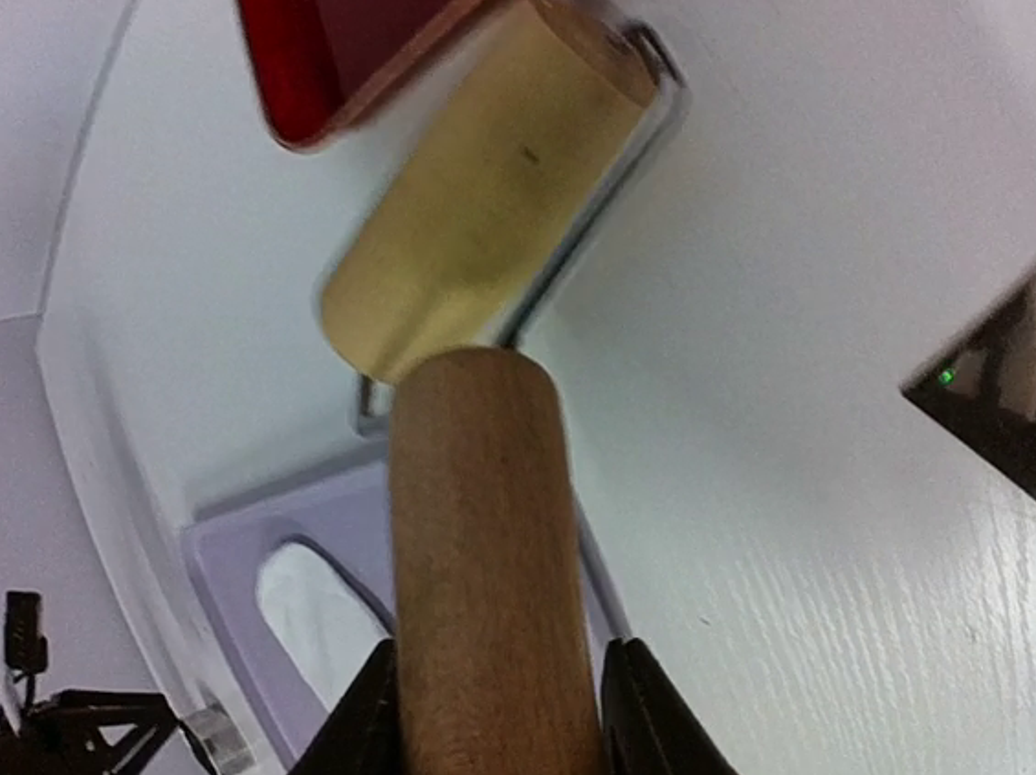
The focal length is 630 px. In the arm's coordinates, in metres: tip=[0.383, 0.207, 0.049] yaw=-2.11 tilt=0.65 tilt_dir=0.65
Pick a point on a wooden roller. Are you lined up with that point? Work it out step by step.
Wooden roller: at (492, 638)
Where the gripper would land if lowered straight down: (666, 528)
Offset right in the picture ≈ 0.006 m, after correcting for the viewing angle (in raw pixels, the point is left of the landing spot)
Offset up in the picture ≈ 0.020 m, after correcting for the viewing angle (in raw pixels, the point is below the landing spot)
Picture right, in the arm's axes = (cos(yaw), sin(yaw)) = (cos(-2.11), sin(-2.11)) = (-0.513, -0.858)
Picture up, in the arm's axes = (-sin(yaw), cos(yaw)) = (0.858, -0.513)
Move = offset right × picture right + offset up × picture up = 0.006 × (-0.513, -0.858) + 0.020 × (0.858, -0.513) = (0.014, -0.015) m
Target = tip + move = (0.383, 0.207) + (0.014, -0.015) = (0.397, 0.192) m
Distance to move = √(0.014² + (-0.015)²) = 0.021 m
Lined up (within 0.02 m)? 0.021 ≥ 0.02, so no
